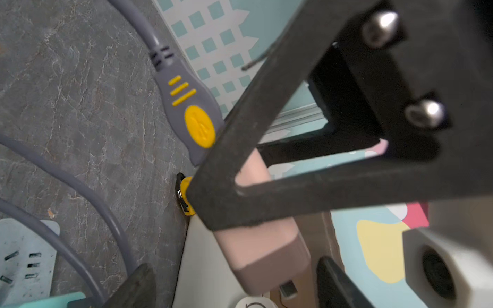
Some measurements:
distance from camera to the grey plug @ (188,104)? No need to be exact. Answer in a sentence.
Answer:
The grey plug @ (188,104) sits about 8 cm away.
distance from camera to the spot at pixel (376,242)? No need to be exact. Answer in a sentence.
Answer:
The spot at pixel (376,242) sits about 45 cm away.
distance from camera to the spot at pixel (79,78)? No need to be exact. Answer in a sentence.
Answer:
The spot at pixel (79,78) sits about 25 cm away.
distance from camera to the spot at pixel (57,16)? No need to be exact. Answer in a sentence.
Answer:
The spot at pixel (57,16) sits about 24 cm away.
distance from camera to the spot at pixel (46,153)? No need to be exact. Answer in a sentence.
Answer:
The spot at pixel (46,153) sits about 21 cm away.
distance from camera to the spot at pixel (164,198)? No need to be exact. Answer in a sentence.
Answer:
The spot at pixel (164,198) sits about 35 cm away.
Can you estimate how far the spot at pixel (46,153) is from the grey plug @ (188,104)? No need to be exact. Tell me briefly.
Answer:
Looks like 21 cm.
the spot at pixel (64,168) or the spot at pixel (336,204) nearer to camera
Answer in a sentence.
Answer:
The nearer one is the spot at pixel (336,204).
